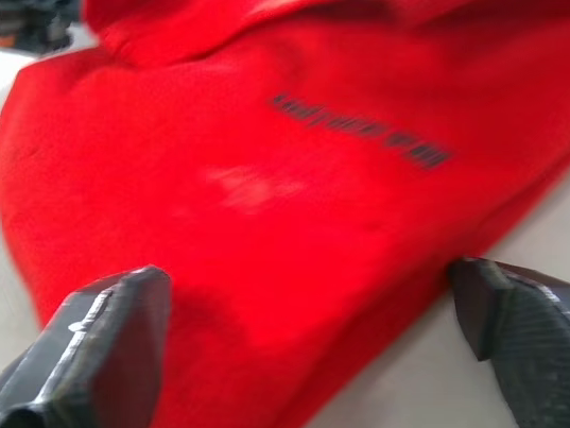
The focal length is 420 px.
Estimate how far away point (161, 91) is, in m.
0.162
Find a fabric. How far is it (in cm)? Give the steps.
Position in the image: (293, 143)
Endpoints: (4, 231), (505, 231)
Span in the image = 505 - 4 = 501 px
Physical span ~ 15.3 cm
Depth = focal length * physical span / span in the image = 420 * 15.3 / 501 = 12.8 cm
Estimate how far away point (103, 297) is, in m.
0.073
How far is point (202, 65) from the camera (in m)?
0.165
